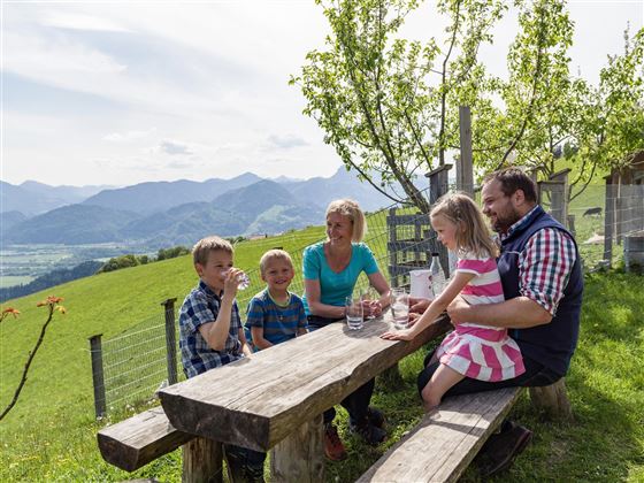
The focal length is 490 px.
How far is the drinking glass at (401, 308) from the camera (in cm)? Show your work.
Edges: (399, 287), (399, 329)
Physical size parallel to the image plane ≈ 29.7 cm
Size in pixels = 329 − 287 = 42 px
Depth = focal length × physical size ÷ size in pixels = 490 × 29.7 ÷ 42 = 346.5 cm
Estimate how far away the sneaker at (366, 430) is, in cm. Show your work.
Edges: (350, 431), (386, 431)
Physical size parallel to the image plane ≈ 28.3 cm
Size in pixels = 386 − 350 = 36 px
Depth = focal length × physical size ÷ size in pixels = 490 × 28.3 ÷ 36 = 385.2 cm
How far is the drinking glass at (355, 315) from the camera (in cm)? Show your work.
Edges: (352, 297), (352, 330)
Physical size parallel to the image plane ≈ 23.7 cm
Size in pixels = 330 − 297 = 33 px
Depth = focal length × physical size ÷ size in pixels = 490 × 23.7 ÷ 33 = 351.9 cm
